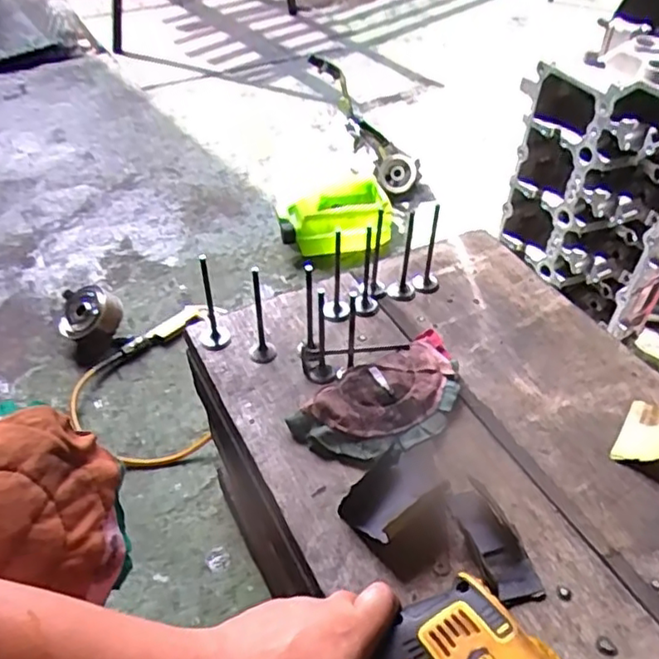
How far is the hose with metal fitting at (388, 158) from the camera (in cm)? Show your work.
Endpoints: (308, 58), (413, 190)
Real span ≈ 35.8 cm
Span in pixels = √((413 - 308)² + (190 - 58)²) = 169 px
Focal length ≈ 630 px
Depth = focal length · real span / span in pixels = 630 · 35.8 / 169 = 133.5 cm
